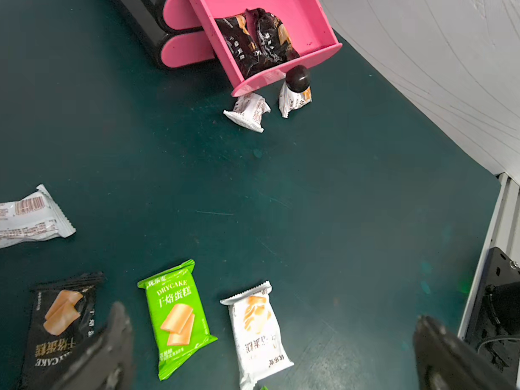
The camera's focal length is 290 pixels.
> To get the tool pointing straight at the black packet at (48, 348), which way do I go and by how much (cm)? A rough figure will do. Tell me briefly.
Approximately 17 centimeters to the left and 13 centimeters down.
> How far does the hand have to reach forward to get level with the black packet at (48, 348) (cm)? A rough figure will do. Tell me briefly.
Approx. 7 centimeters.
